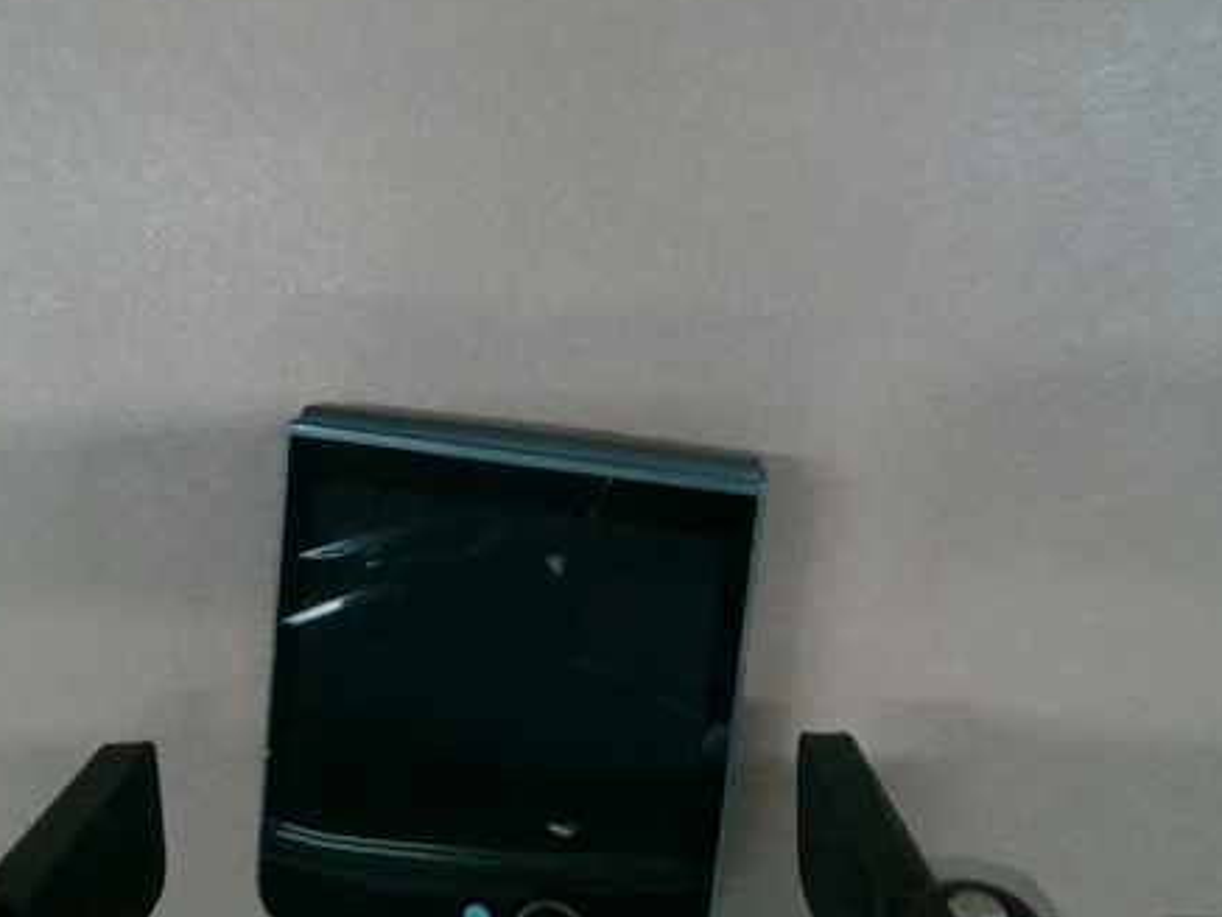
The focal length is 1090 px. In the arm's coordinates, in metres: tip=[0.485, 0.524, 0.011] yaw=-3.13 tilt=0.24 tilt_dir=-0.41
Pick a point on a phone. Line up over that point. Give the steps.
Phone: pixel (504, 641)
Where the gripper would land: (481, 758)
Gap right in the picture ≈ 0.006 m
Gap up in the picture ≈ 0.020 m
Picture right, in the arm's axes = (cos(yaw), sin(yaw)) = (cos(-3.13), sin(-3.13)) = (-1.000, -0.012)
Picture up, in the arm's axes = (-sin(yaw), cos(yaw)) = (0.012, -1.000)
Move = gap right × picture right + gap up × picture up = 0.006 × (-1.000, -0.012) + 0.020 × (0.012, -1.000) = (-0.006, -0.020) m
Goal = tip + move = (0.485, 0.524) + (-0.006, -0.020) = (0.479, 0.504) m
Distance to move = √((-0.006)² + (-0.020)²) = 0.021 m
Lined up before the move (within 0.02 m)? 0.021 ≥ 0.02, so no
